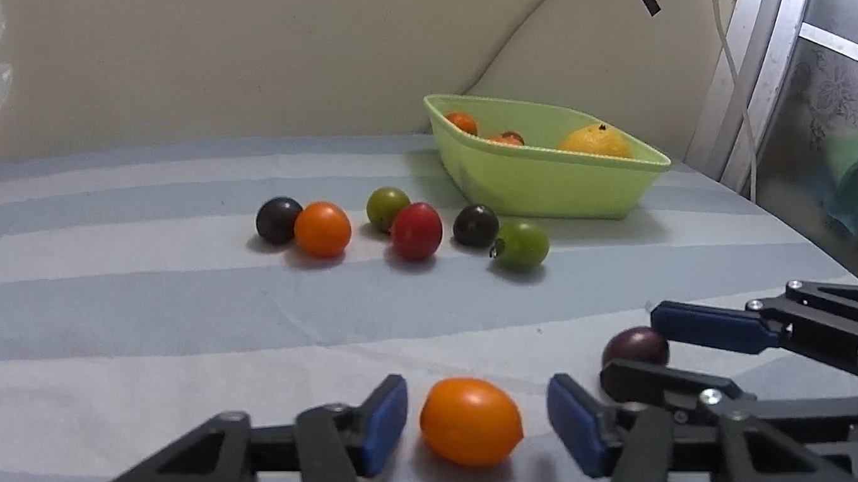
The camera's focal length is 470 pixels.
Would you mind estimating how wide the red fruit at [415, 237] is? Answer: 0.027m.
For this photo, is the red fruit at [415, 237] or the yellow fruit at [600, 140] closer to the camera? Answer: The red fruit.
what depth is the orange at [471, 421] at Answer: 0.132m.
